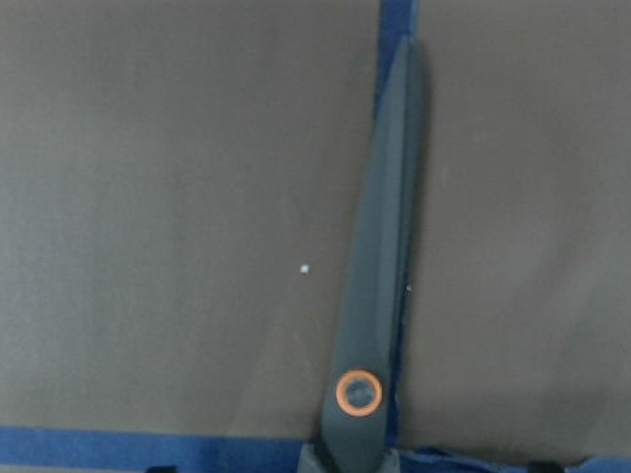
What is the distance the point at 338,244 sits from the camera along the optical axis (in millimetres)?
150

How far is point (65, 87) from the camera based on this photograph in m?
0.15

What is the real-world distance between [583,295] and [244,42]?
0.340 ft

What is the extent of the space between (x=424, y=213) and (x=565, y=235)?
0.04m

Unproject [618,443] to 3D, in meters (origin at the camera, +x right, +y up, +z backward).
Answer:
(0.076, -0.052, -0.151)

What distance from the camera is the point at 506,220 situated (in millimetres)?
149

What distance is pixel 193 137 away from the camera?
5.88 inches

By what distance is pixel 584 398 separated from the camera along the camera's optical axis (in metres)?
0.15

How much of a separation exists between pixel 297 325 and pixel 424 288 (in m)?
0.03

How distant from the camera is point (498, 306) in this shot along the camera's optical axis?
0.492 ft

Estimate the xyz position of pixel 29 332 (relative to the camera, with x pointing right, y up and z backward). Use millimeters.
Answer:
(-73, -25, -152)

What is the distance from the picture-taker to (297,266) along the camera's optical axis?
0.15 m

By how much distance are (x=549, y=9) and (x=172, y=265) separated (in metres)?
0.11

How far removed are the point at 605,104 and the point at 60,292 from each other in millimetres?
142

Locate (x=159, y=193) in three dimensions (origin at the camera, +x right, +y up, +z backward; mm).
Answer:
(-39, 11, -150)

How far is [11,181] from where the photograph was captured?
0.15 meters

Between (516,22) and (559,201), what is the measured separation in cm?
4.4

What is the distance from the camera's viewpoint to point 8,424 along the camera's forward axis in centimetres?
15.3
